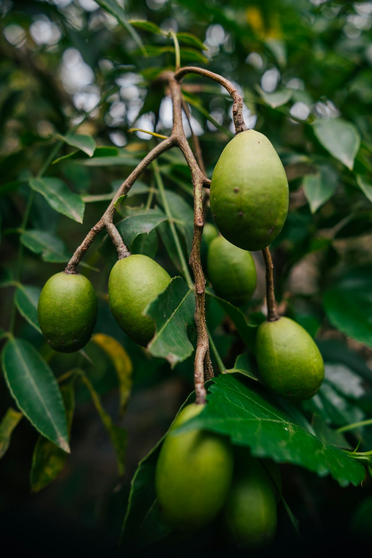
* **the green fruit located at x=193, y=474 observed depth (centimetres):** 22.5
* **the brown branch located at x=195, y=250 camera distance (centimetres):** 28.3
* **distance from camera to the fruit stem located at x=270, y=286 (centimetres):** 33.2
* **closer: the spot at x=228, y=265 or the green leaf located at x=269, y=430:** green leaf located at x=269, y=430
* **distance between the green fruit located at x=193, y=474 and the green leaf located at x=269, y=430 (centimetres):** 4.7
